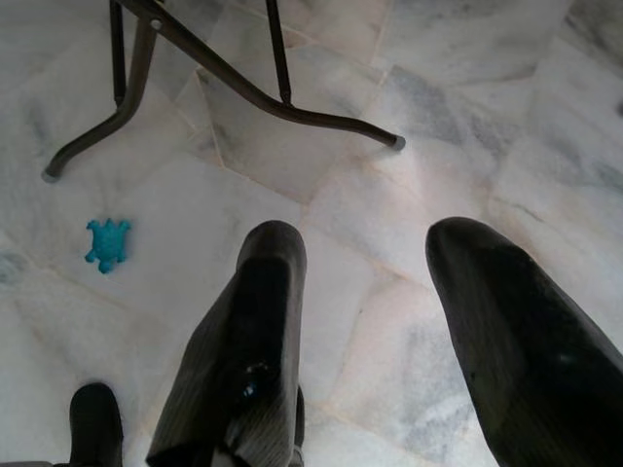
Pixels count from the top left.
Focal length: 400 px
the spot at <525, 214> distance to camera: 0.716 metres.
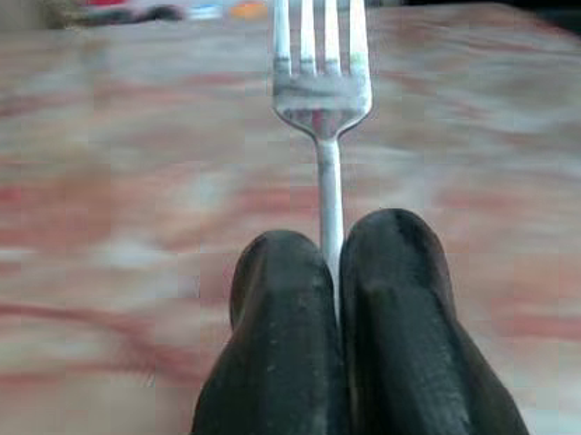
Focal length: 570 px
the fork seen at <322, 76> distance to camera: 0.136 metres.
